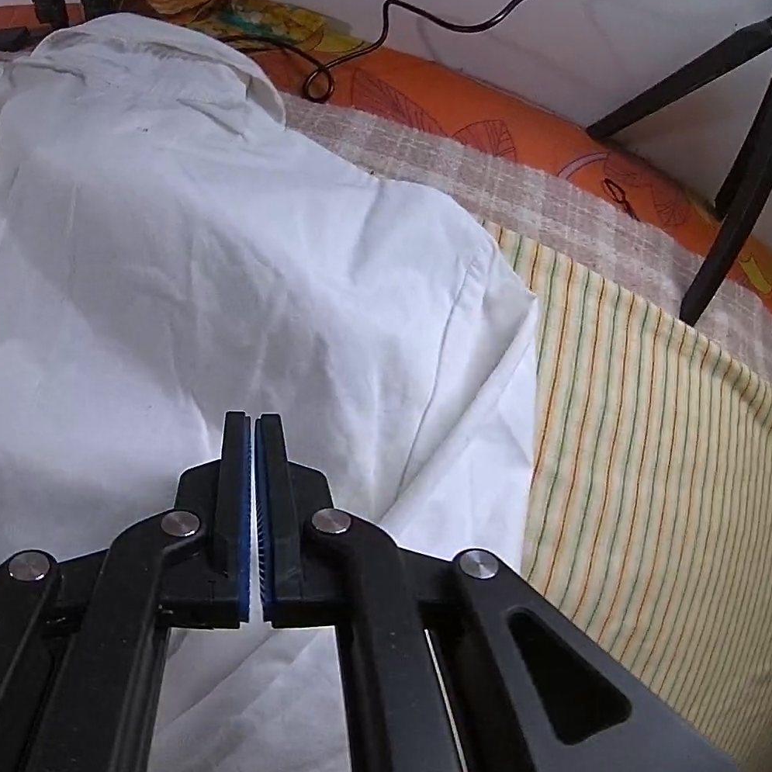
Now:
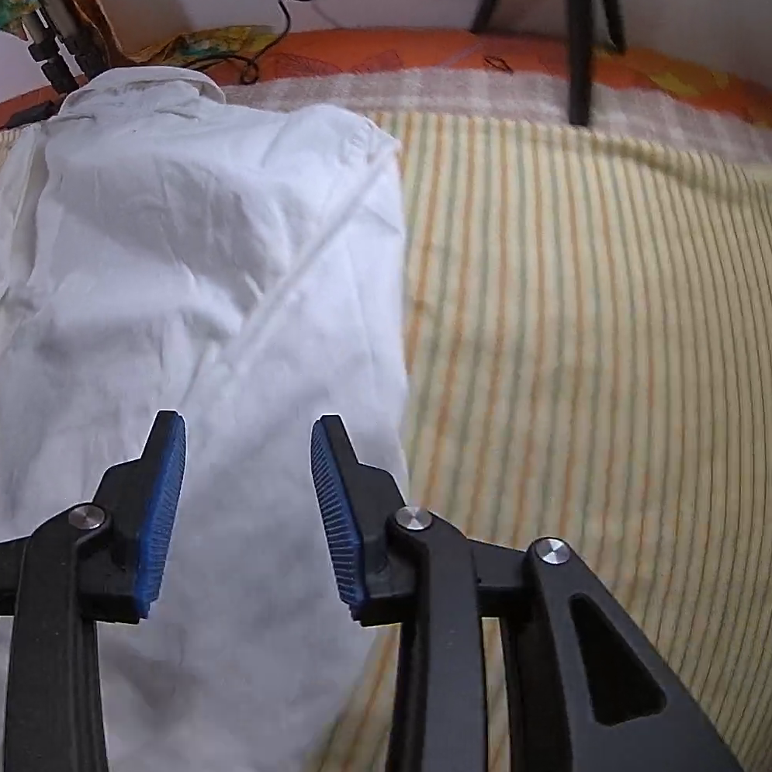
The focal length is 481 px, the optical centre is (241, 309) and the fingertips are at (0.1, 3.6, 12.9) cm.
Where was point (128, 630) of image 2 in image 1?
out of view
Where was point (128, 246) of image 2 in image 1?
[102, 334]
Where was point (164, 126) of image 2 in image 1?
[193, 136]
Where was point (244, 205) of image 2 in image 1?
[331, 363]
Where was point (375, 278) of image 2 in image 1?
[498, 533]
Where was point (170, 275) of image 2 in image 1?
[169, 417]
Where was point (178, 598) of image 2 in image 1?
out of view
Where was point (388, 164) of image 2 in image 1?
[530, 345]
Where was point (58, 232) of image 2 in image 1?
out of view
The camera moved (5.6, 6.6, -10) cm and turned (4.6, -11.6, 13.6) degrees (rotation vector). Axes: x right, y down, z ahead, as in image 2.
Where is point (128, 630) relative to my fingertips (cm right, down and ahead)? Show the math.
In image 1: out of view, so can't triangulate
Depth by eye: about 15.3 cm
Right of the camera: about -4.4 cm
Down from the camera: about 12.5 cm
Offset = (right, down, depth) - fingertips = (-4.4, 12.5, 15.3) - (0.1, 3.6, 12.9) = (-4.5, 8.9, 2.4) cm
Between the fingers? no
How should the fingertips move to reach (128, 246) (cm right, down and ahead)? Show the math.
In image 1: (102, 334)
Lens distortion: small
Without the rotation = (102, 334) rotated by (-4.6, 11.6, -13.6) degrees = (215, 391)
Disparity in y = 391 - 246 = 145 px
Pixels from centre = 391 - 309 = 82 px
Depth = (focal length * move down - pixels from centre * move ahead) / disparity = (481 * 6.6 - 82 * (-10)) / 145 = (3174.6 - (-820)) / 145 = 3994.6 / 145 = 27.5 cm
Right of the camera: about -6.6 cm
Down from the camera: about -3.7 cm
Offset = (right, down, depth) - fingertips = (-6.6, -3.7, 27.5) - (0.1, 3.6, 12.9) = (-6.7, -7.3, 14.6) cm
Between the fingers? no
